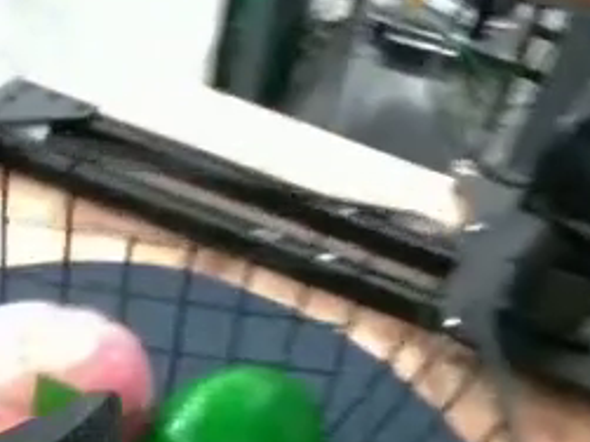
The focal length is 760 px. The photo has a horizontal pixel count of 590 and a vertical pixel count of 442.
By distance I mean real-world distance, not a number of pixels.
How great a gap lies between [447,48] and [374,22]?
245 mm

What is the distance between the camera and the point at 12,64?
7.717 feet

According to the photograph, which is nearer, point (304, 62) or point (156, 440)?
point (156, 440)

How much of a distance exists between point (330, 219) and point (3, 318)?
24.5cm

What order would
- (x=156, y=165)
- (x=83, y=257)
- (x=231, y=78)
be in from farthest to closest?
(x=231, y=78) > (x=156, y=165) > (x=83, y=257)

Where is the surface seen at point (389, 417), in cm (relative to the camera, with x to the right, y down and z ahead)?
(4.9, 10.3, 38.9)

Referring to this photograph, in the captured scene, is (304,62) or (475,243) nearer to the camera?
(475,243)

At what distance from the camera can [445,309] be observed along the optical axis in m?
0.45

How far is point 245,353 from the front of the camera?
40.7cm

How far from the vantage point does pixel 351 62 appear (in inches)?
96.96

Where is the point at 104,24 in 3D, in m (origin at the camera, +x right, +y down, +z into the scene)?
(-0.635, -0.655, 2.696)

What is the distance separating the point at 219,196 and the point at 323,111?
5.780ft

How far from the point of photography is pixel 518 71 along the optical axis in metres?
2.46

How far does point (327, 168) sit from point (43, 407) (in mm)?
338

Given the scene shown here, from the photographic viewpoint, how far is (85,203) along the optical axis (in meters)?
0.49

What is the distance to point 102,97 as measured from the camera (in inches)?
22.81

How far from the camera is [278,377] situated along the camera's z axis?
0.32 m

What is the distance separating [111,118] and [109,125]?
0.01 m

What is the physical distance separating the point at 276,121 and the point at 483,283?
23.5 cm

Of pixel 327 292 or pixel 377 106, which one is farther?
pixel 377 106

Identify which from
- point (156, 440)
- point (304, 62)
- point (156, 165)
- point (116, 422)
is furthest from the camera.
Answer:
point (304, 62)

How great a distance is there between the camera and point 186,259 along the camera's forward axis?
462 millimetres

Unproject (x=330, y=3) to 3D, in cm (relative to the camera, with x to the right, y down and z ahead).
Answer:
(10.7, -62.4, 227.2)
